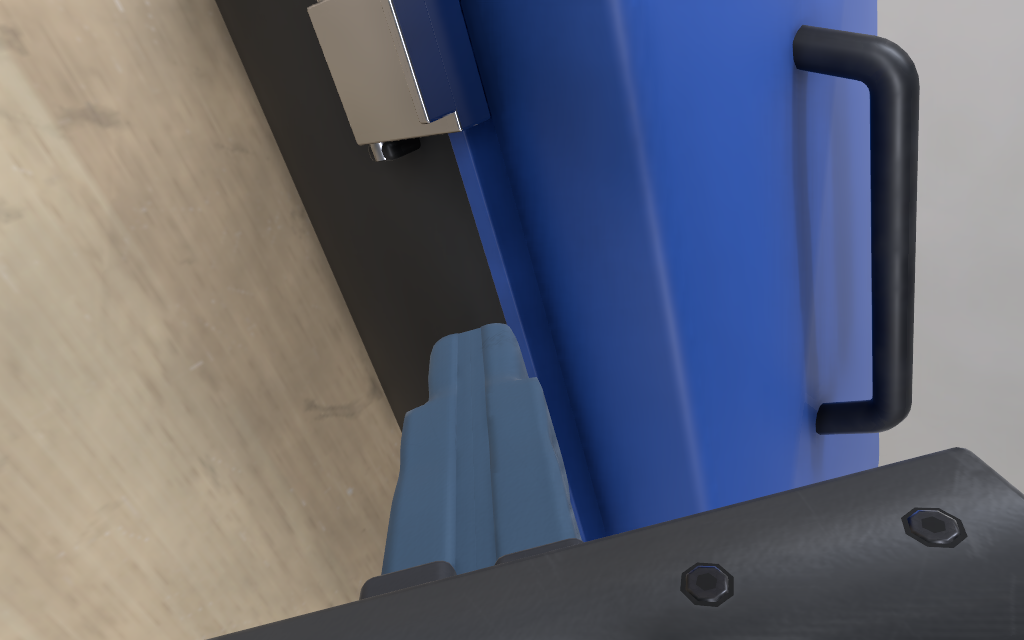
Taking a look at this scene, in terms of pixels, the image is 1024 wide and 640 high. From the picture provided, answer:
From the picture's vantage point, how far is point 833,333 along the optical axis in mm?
277

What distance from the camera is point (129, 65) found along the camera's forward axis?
219 mm

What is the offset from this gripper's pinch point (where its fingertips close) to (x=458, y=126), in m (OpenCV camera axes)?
(-0.006, -0.061, 0.007)

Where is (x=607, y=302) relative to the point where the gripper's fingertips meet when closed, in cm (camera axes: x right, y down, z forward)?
(3.6, -1.6, 2.8)

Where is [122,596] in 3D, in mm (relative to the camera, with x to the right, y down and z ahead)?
(-151, 107, 238)

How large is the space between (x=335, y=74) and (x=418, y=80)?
46 millimetres

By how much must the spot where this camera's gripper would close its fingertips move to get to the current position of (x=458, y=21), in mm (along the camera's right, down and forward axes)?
(-6, -86, 2)

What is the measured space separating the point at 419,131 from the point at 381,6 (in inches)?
1.24

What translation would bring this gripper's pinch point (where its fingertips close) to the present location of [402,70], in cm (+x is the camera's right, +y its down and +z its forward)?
(-2.1, -7.7, 0.9)

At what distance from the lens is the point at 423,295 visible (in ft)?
0.80

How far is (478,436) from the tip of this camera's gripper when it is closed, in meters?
0.04

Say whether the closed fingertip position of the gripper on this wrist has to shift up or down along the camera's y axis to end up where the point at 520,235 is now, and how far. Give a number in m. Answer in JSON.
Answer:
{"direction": "up", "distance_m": 0.037}

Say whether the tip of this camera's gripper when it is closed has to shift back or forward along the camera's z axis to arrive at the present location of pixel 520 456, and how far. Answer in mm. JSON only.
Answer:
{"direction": "back", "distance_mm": 53}

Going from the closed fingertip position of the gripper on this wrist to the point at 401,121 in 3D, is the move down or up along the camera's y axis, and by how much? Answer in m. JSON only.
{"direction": "up", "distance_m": 0.066}

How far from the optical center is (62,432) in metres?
0.22

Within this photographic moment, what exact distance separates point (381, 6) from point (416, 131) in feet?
0.10

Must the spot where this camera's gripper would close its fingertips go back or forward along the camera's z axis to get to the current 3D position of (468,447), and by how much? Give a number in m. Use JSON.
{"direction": "back", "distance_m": 0.046}

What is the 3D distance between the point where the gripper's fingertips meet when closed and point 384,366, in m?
0.15

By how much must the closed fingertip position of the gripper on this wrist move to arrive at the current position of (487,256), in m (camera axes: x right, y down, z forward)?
(0.000, -0.030, 0.034)

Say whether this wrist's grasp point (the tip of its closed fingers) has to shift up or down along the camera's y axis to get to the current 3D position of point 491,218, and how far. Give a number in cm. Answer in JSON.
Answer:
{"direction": "up", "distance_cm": 4.0}
